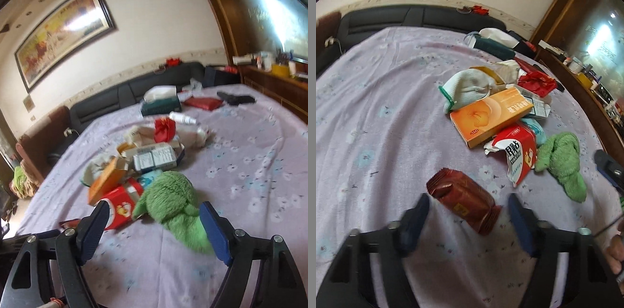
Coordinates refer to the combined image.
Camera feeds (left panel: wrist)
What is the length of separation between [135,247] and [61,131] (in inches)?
81.32

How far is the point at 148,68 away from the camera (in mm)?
1548

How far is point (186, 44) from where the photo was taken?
4.288ft

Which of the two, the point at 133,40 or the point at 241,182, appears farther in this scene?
the point at 133,40

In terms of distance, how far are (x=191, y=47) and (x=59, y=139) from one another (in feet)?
6.696

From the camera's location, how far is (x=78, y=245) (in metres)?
0.063

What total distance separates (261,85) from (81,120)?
1954 mm

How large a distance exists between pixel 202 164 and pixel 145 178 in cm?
11.4

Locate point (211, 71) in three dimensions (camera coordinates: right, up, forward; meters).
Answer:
(0.506, 0.745, 1.076)

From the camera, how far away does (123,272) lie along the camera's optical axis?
0.147m

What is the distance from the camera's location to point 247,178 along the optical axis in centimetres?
21.1

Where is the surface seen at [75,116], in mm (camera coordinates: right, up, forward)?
(-1075, 526, 1754)

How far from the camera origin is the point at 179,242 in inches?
6.55

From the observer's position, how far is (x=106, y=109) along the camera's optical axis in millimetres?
1624

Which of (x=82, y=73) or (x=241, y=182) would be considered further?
(x=82, y=73)

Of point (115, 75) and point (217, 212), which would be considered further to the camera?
point (115, 75)

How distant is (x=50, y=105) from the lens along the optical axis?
1922mm
